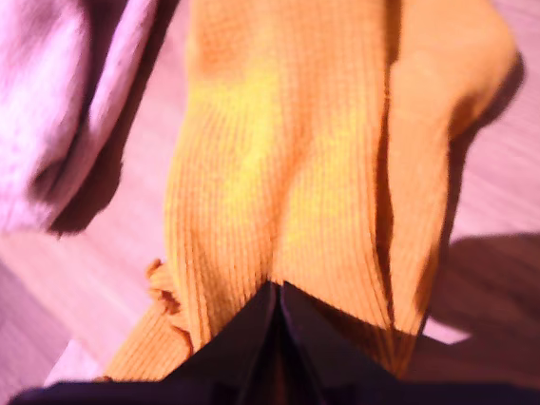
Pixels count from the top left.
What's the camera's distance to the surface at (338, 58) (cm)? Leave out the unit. 13.1
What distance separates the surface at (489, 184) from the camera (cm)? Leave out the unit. 12.5
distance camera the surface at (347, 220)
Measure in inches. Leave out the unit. 4.9
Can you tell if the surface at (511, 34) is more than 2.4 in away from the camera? Yes
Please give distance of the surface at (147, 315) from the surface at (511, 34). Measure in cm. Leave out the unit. 14.2
